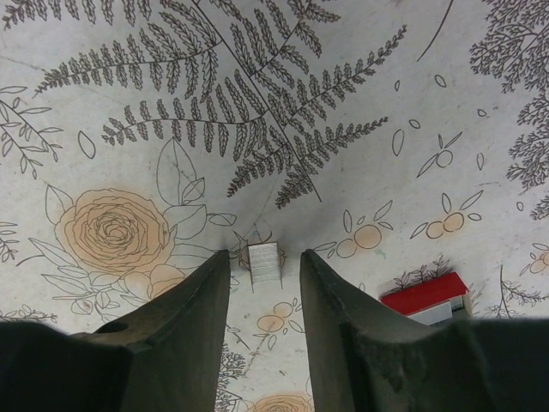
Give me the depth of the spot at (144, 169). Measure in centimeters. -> Looks like 12.6 centimeters.
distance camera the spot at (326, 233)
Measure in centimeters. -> Somewhere near 15.0 centimeters.
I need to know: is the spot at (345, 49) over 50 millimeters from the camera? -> Yes
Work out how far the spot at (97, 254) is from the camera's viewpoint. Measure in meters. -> 0.140 meters.
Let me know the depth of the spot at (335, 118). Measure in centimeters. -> Roughly 12.6 centimeters.
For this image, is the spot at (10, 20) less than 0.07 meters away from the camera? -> No
